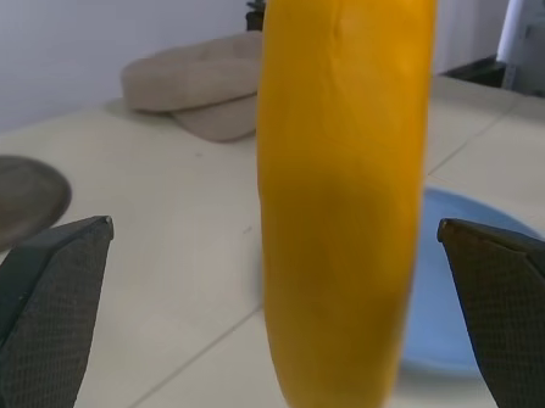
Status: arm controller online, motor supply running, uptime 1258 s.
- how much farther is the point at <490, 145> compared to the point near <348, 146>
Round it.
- 19 in.
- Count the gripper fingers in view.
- There are two gripper fingers in view.
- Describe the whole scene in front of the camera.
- A long, smooth yellow-orange object hangs upright close to the camera, between two dark gripper fingers. Behind it is a pale tabletop with a blue round item, a beige cap and a dark rounded item at the left edge. The background is a light wall and is a little blurry.
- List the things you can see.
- I can see a long yellow-orange object, a blue round item, a beige cap, a dark rounded item and two gripper fingers on or above a pale tabletop.
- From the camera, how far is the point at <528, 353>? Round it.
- 3 in.
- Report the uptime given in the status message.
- 1258 s
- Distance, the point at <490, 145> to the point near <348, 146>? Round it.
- 22 in.
